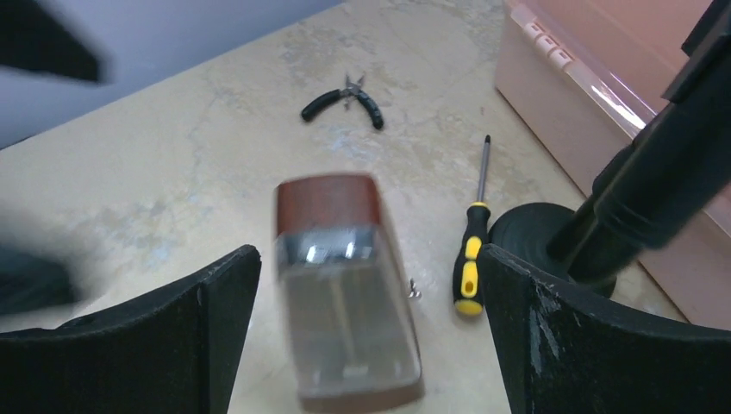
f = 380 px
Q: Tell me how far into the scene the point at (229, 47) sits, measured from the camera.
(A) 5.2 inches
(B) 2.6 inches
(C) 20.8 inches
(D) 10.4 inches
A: C
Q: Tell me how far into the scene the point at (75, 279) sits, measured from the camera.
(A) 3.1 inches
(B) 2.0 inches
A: A
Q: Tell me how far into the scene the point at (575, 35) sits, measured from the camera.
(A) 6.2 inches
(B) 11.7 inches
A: B
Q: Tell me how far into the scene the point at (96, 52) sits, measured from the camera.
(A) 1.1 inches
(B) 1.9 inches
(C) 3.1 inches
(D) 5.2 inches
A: D
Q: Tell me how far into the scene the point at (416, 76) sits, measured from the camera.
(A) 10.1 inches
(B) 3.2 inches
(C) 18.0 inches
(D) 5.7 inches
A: C
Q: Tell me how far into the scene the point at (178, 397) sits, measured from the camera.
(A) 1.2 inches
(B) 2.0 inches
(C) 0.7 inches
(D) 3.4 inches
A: D
